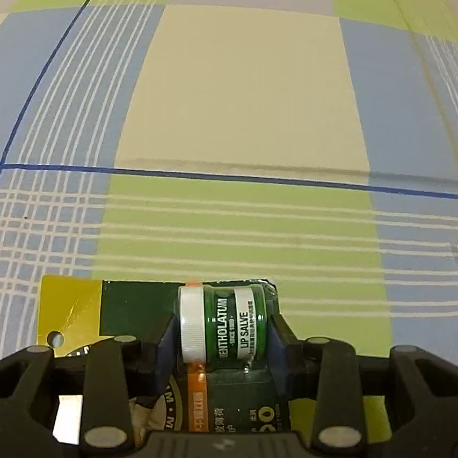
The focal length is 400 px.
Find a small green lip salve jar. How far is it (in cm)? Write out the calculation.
Location: (223, 321)
Endpoints: (222, 286), (222, 367)
Size in the image = 367 - 286 = 81 px
Physical size: about 3.0 cm
Distance from the camera = focal length * physical size / size in the image = 400 * 3.0 / 81 = 14.8 cm
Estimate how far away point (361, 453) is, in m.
0.057
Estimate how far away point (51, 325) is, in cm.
15.5
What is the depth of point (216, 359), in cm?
14.0
